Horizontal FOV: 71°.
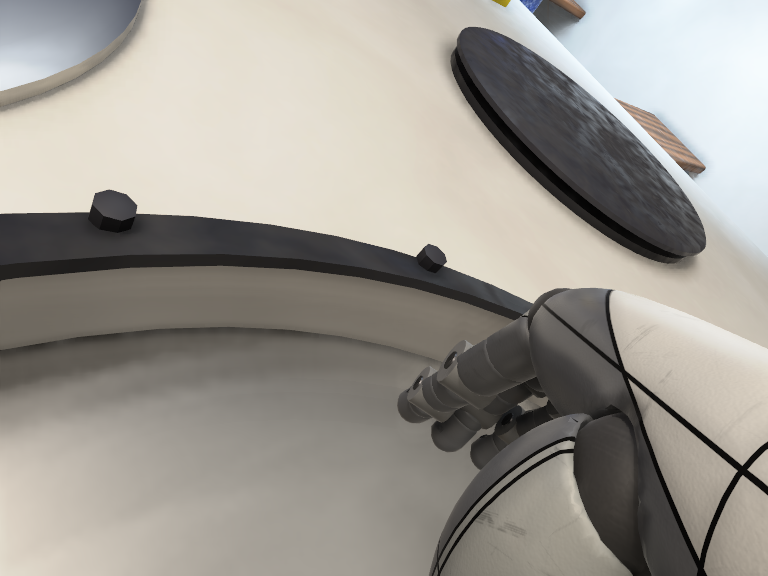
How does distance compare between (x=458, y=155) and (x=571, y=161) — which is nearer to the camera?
(x=458, y=155)

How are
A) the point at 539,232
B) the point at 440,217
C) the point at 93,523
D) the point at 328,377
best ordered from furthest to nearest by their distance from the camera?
the point at 539,232, the point at 440,217, the point at 328,377, the point at 93,523

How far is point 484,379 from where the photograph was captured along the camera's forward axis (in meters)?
0.163

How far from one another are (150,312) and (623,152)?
98.3 cm

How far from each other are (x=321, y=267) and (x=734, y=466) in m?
0.199

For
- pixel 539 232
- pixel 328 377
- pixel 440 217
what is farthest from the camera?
pixel 539 232

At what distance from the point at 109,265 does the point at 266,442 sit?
126mm

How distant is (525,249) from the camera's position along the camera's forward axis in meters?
0.614

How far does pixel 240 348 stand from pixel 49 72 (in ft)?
0.767

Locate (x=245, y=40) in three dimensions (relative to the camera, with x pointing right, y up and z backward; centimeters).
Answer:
(-14.4, 25.7, -55.9)

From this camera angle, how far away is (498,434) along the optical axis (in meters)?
0.209

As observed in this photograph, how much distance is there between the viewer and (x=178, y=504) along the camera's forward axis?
0.231 m

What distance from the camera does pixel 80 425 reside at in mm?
229

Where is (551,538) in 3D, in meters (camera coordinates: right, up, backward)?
(0.024, -0.036, -0.077)

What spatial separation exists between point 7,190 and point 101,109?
0.355 feet

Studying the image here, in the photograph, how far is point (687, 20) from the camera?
7.532ft

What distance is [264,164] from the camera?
443 mm

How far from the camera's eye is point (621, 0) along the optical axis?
2.476 metres

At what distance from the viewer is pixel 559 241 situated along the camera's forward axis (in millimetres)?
684

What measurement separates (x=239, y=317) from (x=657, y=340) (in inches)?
9.22

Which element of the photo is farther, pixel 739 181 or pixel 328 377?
pixel 739 181

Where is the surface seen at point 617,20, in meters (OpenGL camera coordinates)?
(1.081, 1.239, -2.495)

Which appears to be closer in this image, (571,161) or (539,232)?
(539,232)
